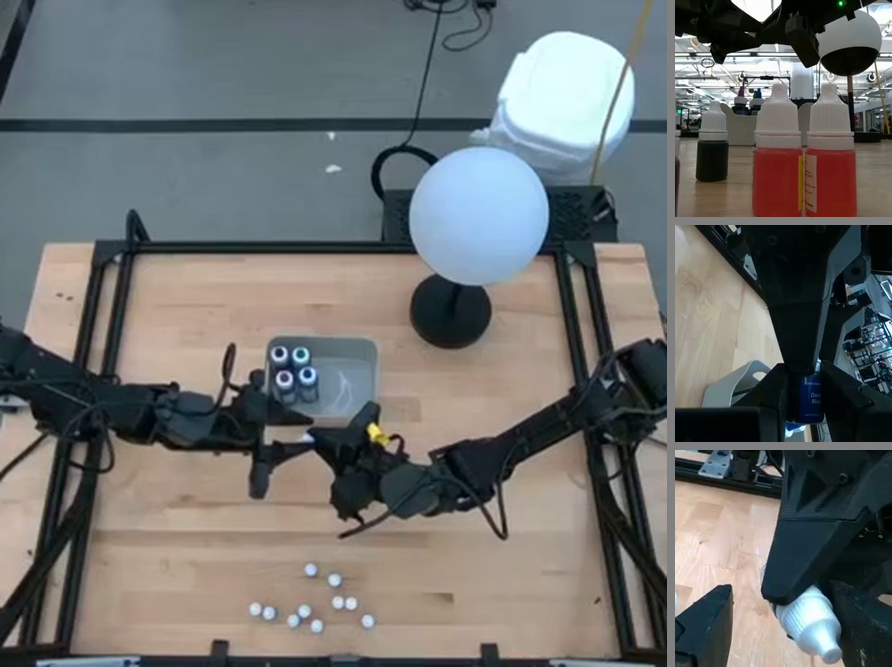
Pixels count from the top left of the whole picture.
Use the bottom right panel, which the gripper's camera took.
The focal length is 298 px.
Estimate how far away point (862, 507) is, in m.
0.112
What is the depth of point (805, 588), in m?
0.101
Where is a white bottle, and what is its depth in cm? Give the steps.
Location: (810, 624)
Opposite edges: (797, 598), (833, 662)
Span in the image = √((833 - 797)² + (662 - 598)²) = 73 px
Actual span ≈ 2.3 cm
Distance from the camera = focal length · actual span / span in the image = 298 · 2.3 / 73 = 9.4 cm
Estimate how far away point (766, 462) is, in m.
0.712
